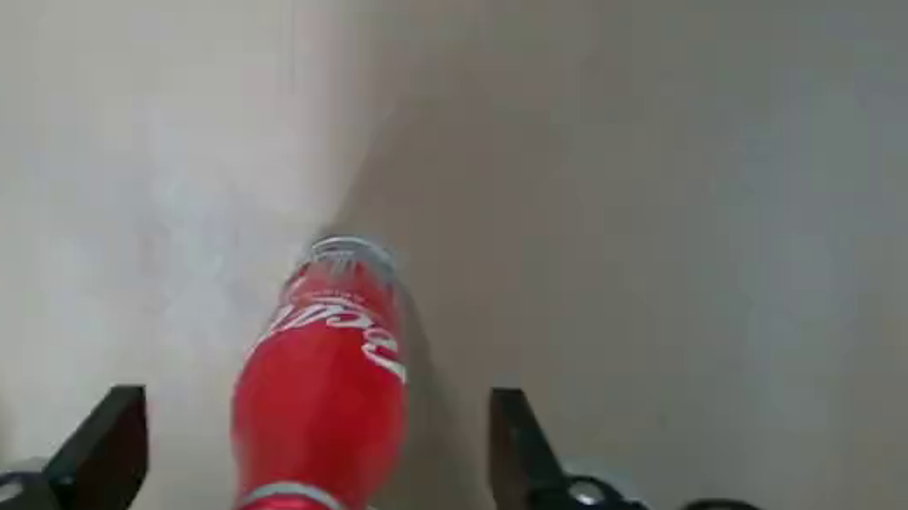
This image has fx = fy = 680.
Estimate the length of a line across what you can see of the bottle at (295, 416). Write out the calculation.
True size ≈ 4.5 cm
Endpoints: (234, 412), (403, 423)
Size in pixels = sqrt((403 - 234)^2 + (423 - 412)^2) = 169 px
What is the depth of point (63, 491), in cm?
10.8
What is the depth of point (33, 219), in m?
0.31
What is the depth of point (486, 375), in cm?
30.7
